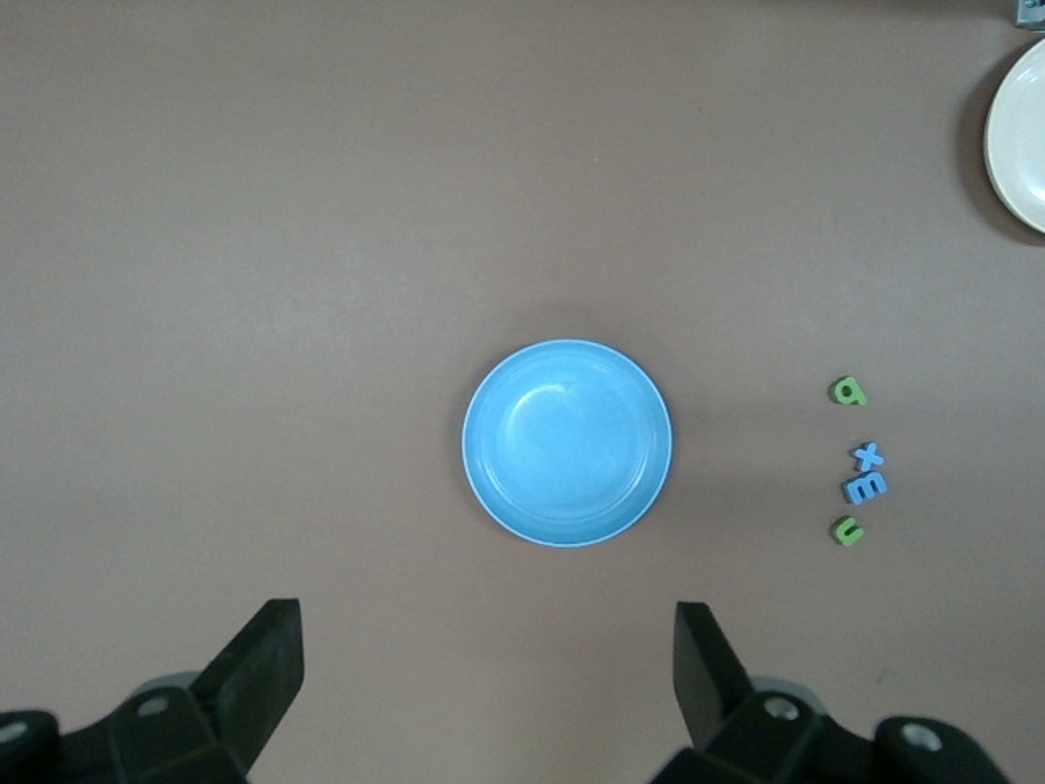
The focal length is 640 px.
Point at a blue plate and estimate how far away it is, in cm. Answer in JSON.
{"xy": [567, 443], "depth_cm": 62.5}
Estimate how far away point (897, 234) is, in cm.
62.0
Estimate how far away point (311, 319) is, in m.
0.620
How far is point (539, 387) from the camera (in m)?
0.621
